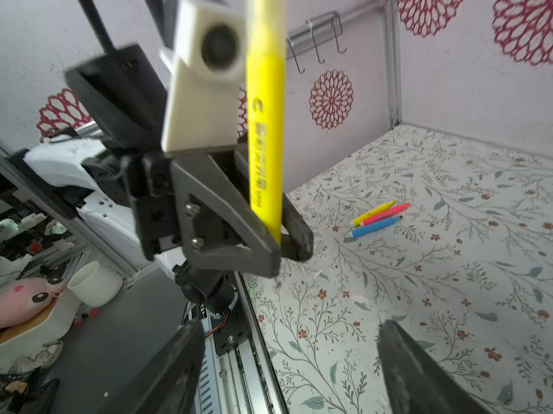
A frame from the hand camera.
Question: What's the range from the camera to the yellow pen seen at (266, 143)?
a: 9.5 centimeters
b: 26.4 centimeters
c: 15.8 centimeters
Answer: a

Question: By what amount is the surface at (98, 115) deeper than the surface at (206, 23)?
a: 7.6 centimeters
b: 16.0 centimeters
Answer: a

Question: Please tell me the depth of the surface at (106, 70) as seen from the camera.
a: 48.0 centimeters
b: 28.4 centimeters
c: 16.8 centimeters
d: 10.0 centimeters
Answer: c

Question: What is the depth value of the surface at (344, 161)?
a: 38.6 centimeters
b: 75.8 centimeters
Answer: b

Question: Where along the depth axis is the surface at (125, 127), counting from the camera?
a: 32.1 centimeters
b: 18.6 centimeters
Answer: b

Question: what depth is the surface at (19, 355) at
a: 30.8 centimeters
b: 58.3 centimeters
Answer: b

